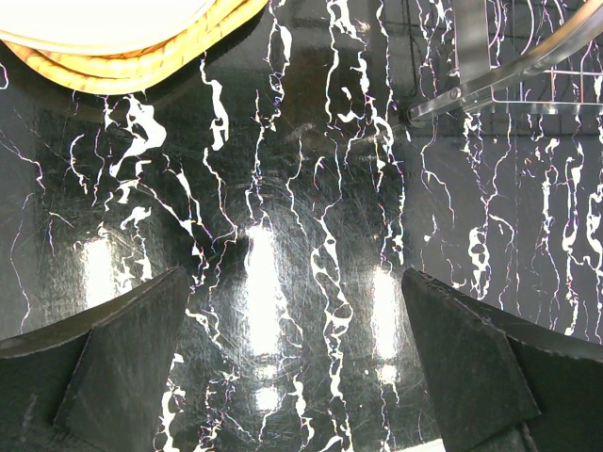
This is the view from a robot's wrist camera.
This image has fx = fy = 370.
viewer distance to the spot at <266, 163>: 29.0 centimeters
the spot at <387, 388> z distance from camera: 33.2 centimeters
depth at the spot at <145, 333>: 10.5 centimeters
